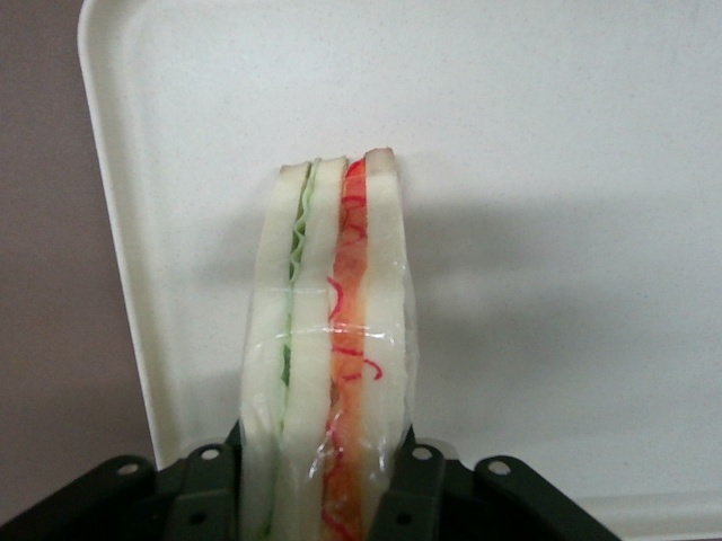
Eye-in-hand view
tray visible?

Yes

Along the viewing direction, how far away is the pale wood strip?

Not in this picture

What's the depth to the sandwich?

11.6 cm

